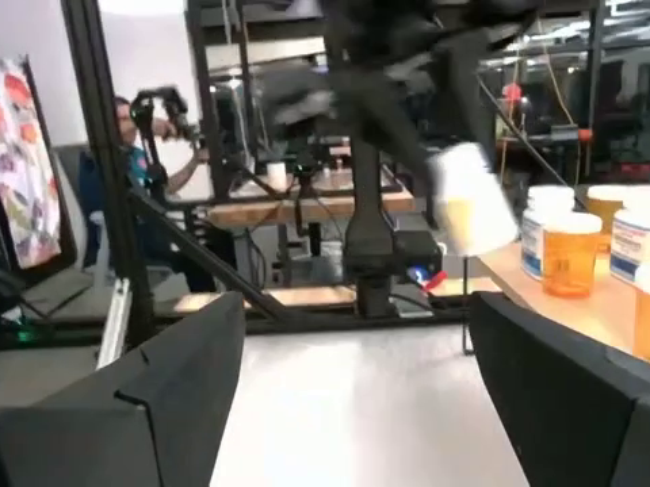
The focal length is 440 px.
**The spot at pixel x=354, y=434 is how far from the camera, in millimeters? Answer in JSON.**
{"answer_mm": 454}

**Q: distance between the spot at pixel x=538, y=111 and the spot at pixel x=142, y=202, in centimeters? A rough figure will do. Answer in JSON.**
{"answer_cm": 412}

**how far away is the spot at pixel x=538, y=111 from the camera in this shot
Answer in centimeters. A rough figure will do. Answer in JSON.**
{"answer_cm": 394}

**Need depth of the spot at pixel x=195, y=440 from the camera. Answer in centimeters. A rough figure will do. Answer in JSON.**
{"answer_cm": 8}

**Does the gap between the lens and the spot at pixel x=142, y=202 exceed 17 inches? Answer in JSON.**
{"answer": true}

